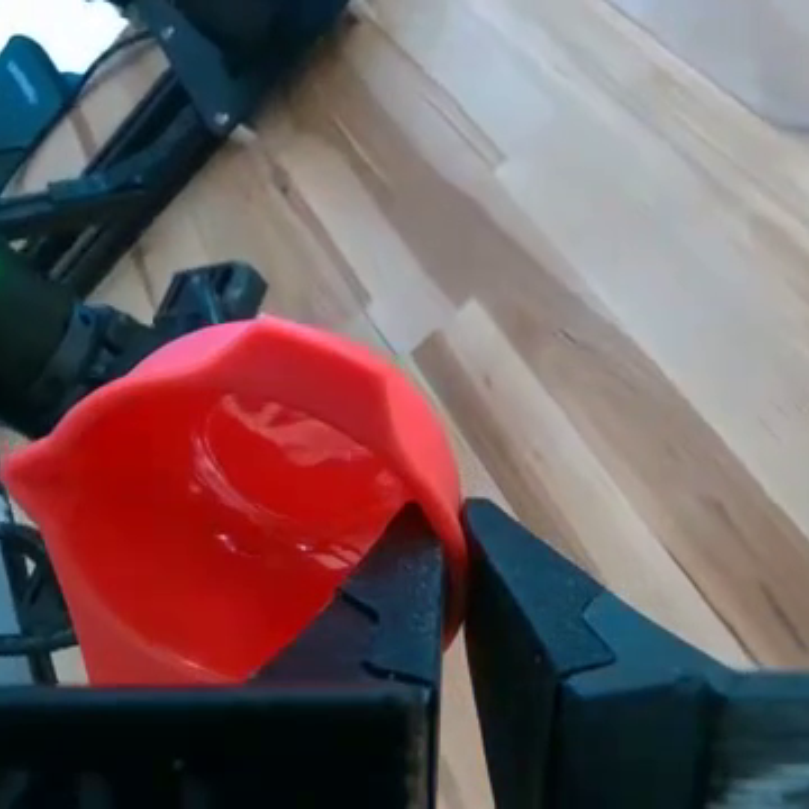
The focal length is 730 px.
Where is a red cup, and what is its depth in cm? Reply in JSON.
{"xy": [216, 484], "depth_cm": 12.6}
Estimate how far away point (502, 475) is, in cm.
33.4
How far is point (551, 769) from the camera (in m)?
0.06
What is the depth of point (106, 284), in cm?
52.7
